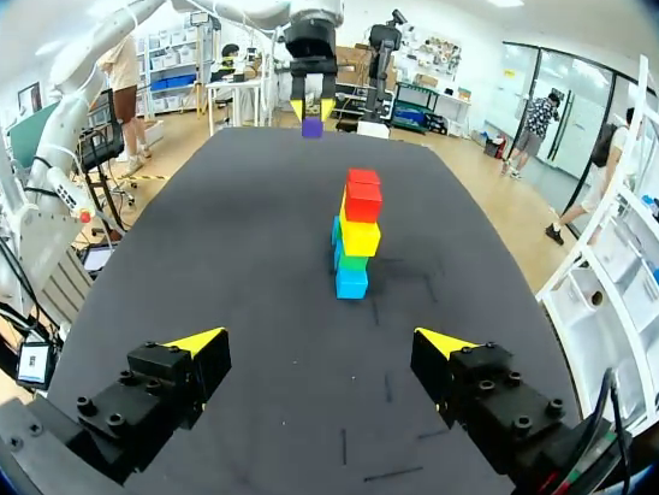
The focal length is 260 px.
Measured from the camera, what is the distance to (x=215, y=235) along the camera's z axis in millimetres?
342

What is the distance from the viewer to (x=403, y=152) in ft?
2.189

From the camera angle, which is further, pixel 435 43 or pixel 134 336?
pixel 435 43

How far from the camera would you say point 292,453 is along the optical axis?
160 mm

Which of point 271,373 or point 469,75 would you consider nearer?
point 271,373

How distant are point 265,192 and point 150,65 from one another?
4.638 m

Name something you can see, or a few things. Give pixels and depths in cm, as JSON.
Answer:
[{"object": "purple cube", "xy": [312, 127], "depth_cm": 36.8}]

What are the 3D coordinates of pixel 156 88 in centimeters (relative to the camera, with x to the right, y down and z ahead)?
(-287.8, -262.8, 287.4)

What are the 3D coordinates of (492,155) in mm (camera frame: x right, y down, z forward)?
(2672, -1491, 3356)

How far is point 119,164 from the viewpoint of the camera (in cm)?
198.9

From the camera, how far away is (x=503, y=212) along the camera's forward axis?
203.1 cm

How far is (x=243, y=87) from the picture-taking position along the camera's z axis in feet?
5.513

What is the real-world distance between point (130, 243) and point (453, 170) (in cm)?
297.0

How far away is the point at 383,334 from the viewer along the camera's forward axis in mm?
261

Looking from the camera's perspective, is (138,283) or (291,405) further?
(138,283)

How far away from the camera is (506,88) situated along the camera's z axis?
9.697 feet

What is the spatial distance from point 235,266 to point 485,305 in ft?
1.113

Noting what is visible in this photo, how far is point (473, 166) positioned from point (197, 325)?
340.1 cm
